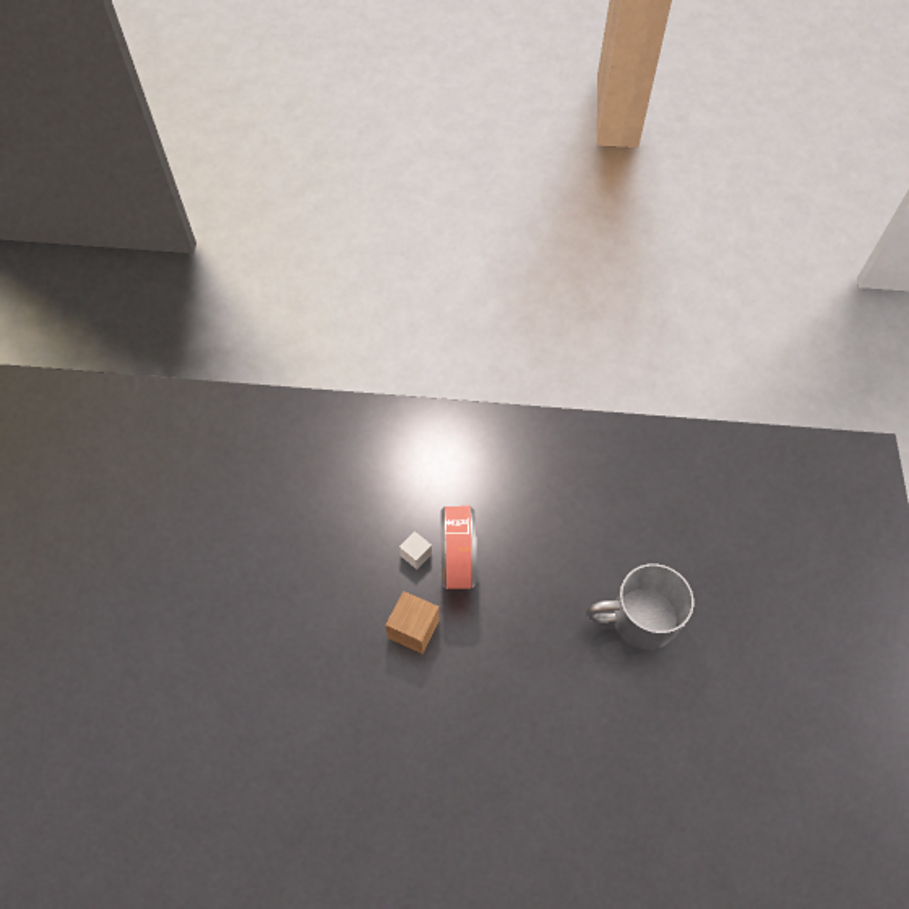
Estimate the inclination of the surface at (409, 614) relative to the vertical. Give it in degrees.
90 degrees
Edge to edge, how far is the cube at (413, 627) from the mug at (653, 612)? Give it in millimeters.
148 millimeters
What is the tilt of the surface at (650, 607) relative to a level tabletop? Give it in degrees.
0 degrees
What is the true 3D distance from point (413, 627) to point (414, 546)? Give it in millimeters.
96 millimeters
